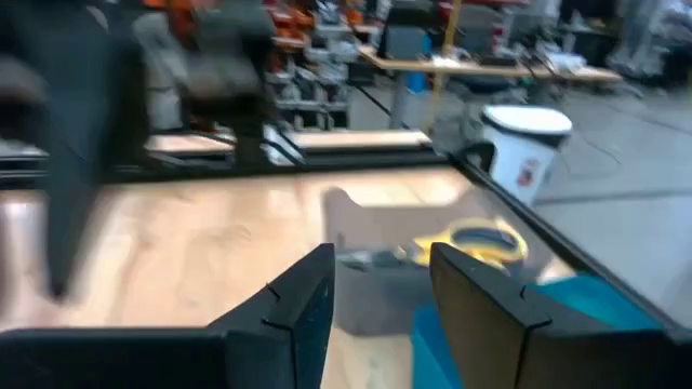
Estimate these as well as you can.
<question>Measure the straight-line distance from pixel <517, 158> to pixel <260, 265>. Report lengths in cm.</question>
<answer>~178.7 centimetres</answer>
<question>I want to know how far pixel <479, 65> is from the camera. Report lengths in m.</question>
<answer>~2.271 metres</answer>
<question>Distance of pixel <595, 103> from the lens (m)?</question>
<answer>~4.880 metres</answer>
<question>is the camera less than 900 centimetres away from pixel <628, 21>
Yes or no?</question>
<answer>yes</answer>
